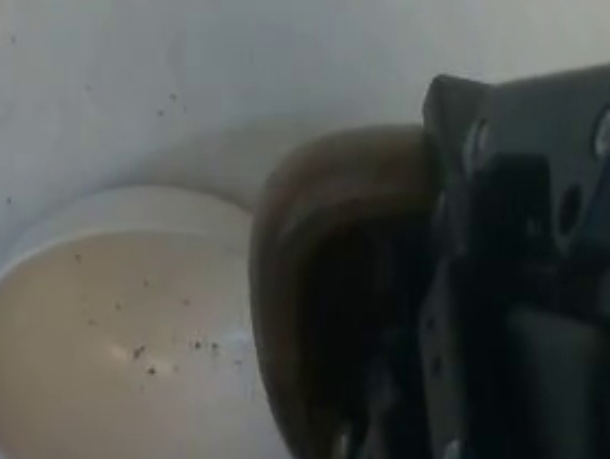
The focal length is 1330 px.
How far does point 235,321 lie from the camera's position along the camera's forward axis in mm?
453

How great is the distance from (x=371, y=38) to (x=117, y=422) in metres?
0.158

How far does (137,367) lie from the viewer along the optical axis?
1.513ft

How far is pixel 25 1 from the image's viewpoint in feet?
1.285

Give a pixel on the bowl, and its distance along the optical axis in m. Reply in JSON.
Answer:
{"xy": [117, 352], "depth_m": 0.458}

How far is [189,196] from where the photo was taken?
15.61 inches

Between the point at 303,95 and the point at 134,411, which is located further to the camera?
the point at 134,411

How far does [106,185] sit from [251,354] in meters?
0.078

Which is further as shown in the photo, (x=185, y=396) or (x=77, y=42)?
(x=185, y=396)

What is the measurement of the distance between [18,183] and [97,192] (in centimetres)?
2.5

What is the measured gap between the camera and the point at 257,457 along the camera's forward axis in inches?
17.34

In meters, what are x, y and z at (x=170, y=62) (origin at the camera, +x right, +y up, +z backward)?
(-0.040, 0.049, -0.404)

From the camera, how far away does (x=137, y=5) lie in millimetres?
393

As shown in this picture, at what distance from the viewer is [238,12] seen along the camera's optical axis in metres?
0.395

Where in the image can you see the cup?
(325, 277)

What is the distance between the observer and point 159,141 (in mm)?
419

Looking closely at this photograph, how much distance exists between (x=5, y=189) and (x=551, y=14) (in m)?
0.177

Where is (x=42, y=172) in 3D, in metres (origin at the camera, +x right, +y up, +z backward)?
(-0.083, 0.018, -0.424)
